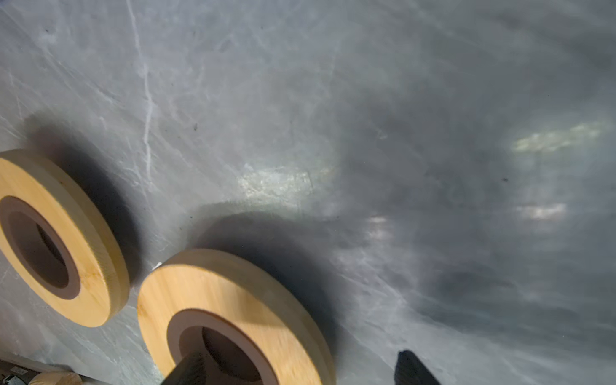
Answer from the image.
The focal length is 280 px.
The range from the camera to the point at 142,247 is one hundred fifty-nine millimetres.
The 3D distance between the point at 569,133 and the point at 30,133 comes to two hundred forty-two millimetres.
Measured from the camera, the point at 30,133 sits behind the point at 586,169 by eighty-nine millimetres.
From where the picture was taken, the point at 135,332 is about two hundred two millimetres away.
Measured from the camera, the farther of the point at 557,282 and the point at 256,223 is the point at 256,223.
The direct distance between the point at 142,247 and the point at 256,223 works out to eighty-three millimetres.
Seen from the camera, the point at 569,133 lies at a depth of seventy-two millimetres.
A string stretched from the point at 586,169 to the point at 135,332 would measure two hundred fifty-five millimetres.
